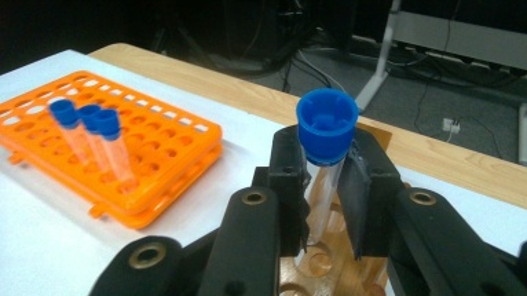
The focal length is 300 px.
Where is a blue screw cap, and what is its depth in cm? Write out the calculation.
Position in the image: (106, 117)
Edge pixels: (105, 109), (110, 139)
Span in pixels = √((110 − 105)² + (139 − 109)²) = 30 px
Actual span ≈ 2.2 cm
Depth = focal length × actual span / span in pixels = 300 × 2.2 / 30 = 22.0 cm
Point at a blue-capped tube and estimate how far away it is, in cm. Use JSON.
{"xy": [61, 108], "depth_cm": 21.8}
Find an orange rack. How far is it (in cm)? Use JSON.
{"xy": [171, 139], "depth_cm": 29.9}
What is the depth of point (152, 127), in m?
0.32
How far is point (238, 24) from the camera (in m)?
1.54
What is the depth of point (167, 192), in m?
0.28
